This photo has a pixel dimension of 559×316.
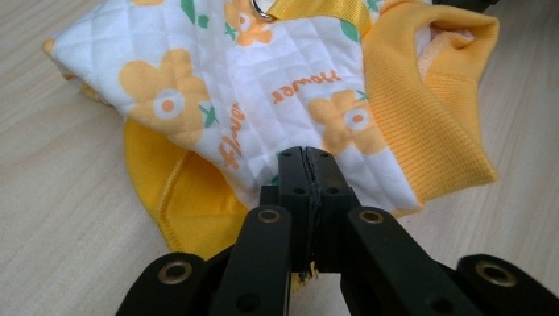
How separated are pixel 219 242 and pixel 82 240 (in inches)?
2.23

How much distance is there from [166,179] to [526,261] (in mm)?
153

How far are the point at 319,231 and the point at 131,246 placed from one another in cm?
7.4

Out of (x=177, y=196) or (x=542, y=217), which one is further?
(x=542, y=217)

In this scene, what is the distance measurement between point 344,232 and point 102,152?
10.6 cm

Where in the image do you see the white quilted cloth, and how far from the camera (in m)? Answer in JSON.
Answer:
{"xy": [264, 84], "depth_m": 0.117}

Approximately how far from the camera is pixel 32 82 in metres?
0.131

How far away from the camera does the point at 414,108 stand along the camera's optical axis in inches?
3.80

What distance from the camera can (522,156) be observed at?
0.147 m

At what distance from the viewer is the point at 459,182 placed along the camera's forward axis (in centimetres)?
8.9

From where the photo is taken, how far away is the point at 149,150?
4.06 inches

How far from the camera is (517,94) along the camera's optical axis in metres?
0.164

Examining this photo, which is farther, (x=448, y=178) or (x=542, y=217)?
(x=542, y=217)

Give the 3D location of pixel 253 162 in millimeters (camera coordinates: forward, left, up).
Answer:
(101, 9, -2)

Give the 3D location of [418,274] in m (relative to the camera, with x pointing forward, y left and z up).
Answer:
(0.053, -0.026, -0.022)

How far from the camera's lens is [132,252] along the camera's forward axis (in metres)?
0.107

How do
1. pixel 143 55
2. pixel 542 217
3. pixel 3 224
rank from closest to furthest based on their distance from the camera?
pixel 143 55 → pixel 3 224 → pixel 542 217

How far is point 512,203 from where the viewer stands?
0.134 metres
